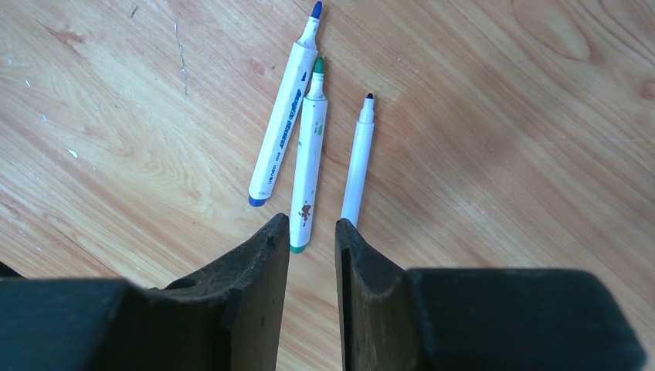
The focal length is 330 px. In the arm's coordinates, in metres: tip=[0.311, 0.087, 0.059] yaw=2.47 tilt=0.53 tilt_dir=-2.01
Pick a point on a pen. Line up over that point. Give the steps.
Pen: pixel (303, 54)
Where the gripper would land: (325, 186)
Gap right in the image ≈ -0.009 m
Gap up in the image ≈ 0.072 m
Image right, in the arm's axes = (cos(yaw), sin(yaw)) = (cos(2.47), sin(2.47)) = (-0.783, 0.622)
Image up, in the arm's axes = (-sin(yaw), cos(yaw)) = (-0.622, -0.783)
Move = gap right × image right + gap up × image up = -0.009 × (-0.783, 0.622) + 0.072 × (-0.622, -0.783) = (-0.038, -0.062) m
Goal = tip + move = (0.311, 0.087) + (-0.038, -0.062) = (0.273, 0.025) m
Length of the move = √((-0.038)² + (-0.062)²) = 0.073 m
Lined up before the move (within 0.02 m)? 0.073 ≥ 0.02, so no
